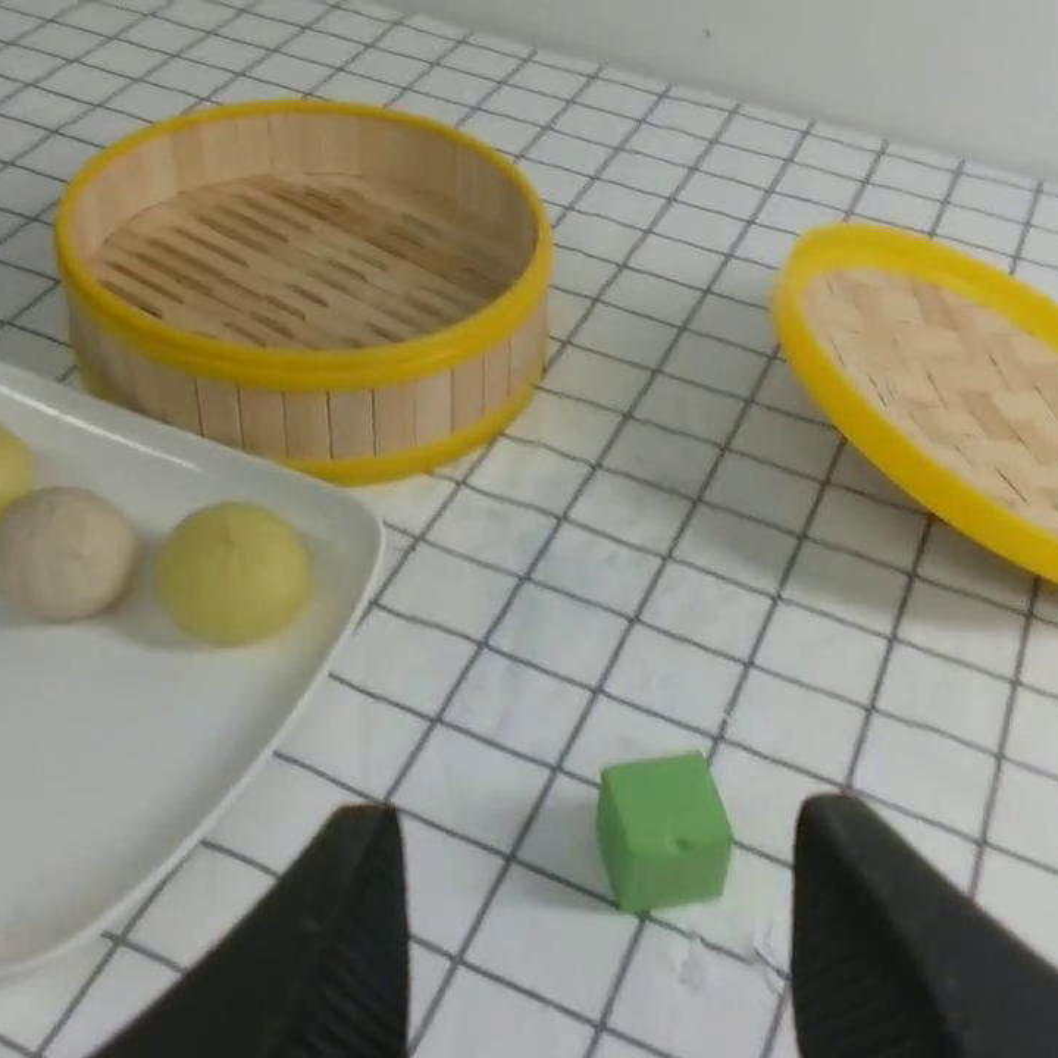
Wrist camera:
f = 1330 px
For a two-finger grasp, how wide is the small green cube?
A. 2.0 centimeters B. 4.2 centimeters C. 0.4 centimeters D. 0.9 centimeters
B
